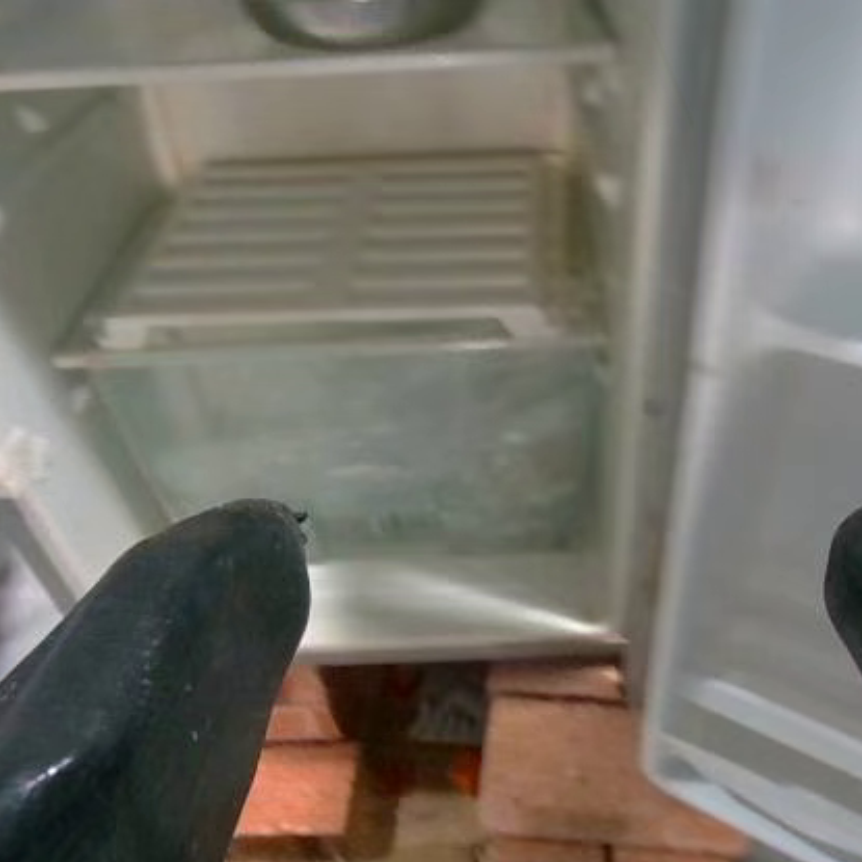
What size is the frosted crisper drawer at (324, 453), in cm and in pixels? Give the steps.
Physical size ≈ 34.6 cm
Endpoints: (133, 453), (597, 453)
Apparent size = 597 - 133 = 464 px
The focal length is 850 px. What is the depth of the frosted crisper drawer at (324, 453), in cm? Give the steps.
Distance from the camera = focal length * physical size / apparent size = 850 * 34.6 / 464 = 63.4 cm
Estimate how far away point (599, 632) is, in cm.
67.1
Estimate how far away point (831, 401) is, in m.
0.310
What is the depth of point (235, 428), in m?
0.617
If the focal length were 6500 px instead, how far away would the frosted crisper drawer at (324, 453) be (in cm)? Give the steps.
Distance from the camera = focal length * physical size / apparent size = 6500 * 34.6 / 464 = 484.7 cm
